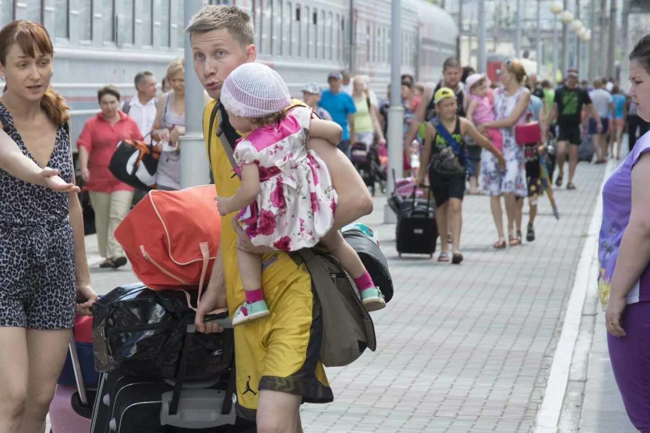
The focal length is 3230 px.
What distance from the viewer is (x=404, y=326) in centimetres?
2308

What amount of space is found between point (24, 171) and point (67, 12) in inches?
895

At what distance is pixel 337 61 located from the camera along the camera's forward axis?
216 ft

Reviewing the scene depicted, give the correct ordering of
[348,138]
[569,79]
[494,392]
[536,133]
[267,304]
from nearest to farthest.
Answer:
[267,304]
[494,392]
[536,133]
[348,138]
[569,79]

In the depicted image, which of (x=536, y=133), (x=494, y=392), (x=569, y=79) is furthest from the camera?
(x=569, y=79)

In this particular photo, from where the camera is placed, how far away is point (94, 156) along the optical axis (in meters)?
29.1

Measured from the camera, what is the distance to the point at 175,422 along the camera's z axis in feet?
33.8

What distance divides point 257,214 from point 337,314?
410 millimetres

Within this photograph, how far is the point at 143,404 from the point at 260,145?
1.14 m

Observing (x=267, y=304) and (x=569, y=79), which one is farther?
(x=569, y=79)

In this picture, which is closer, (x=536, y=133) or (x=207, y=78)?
(x=207, y=78)

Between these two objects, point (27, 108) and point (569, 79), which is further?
point (569, 79)

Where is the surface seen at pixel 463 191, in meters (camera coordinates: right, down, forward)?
(1.32, -0.24, 30.74)

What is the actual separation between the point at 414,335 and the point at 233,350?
1199cm

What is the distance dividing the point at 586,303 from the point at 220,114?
15622 mm

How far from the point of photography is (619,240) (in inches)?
427

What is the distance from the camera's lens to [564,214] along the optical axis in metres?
43.2

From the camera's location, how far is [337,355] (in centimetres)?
974

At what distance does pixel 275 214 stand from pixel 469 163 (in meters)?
21.2

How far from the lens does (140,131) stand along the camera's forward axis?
98.5ft

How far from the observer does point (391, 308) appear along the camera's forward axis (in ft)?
81.6

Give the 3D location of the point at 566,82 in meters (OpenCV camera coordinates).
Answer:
(4.10, -2.27, 54.86)

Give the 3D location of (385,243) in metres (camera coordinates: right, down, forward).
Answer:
(0.67, 0.30, 35.80)
